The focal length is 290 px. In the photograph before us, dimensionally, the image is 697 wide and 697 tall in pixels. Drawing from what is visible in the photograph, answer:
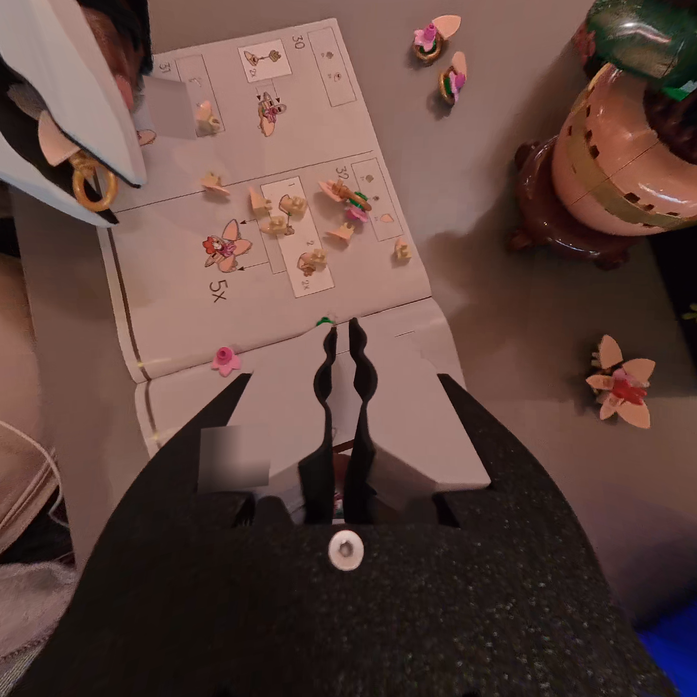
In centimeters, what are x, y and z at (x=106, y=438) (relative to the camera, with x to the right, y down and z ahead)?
(-13.0, 4.8, 15.7)

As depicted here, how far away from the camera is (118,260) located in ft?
0.55

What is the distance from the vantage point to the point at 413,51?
0.648ft

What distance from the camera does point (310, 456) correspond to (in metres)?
0.07

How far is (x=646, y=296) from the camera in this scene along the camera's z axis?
18.9cm

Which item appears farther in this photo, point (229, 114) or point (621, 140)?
point (229, 114)

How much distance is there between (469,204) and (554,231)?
0.171 feet

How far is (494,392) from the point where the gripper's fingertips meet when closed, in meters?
0.10

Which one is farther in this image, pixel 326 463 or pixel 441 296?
pixel 441 296

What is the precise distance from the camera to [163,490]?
0.203ft

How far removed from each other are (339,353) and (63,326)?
0.15 meters

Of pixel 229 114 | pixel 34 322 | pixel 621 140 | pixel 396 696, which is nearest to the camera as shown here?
pixel 396 696

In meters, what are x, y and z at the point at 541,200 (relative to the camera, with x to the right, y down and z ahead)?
(0.108, -0.083, 0.164)

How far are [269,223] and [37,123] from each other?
0.319 feet

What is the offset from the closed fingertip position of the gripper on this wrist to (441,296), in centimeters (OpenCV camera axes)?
(5.9, -2.2, 3.7)

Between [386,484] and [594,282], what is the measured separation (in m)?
0.20

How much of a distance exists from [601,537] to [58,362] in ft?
1.06

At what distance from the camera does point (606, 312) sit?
18.6 centimetres

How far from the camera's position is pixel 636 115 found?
0.387ft

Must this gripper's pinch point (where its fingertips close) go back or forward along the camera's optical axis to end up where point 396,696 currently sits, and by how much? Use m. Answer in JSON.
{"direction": "back", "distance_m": 0.107}

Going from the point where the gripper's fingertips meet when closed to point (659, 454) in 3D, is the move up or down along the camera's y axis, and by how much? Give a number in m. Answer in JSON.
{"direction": "down", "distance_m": 0.075}

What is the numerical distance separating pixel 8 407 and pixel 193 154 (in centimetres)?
21.0

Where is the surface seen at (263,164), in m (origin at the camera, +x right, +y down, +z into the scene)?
(-0.052, -0.114, 0.181)

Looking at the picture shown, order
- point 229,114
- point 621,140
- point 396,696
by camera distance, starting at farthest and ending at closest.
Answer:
1. point 229,114
2. point 621,140
3. point 396,696

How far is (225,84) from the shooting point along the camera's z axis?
185mm

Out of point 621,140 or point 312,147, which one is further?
point 312,147

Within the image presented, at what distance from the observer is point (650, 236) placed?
0.19 metres
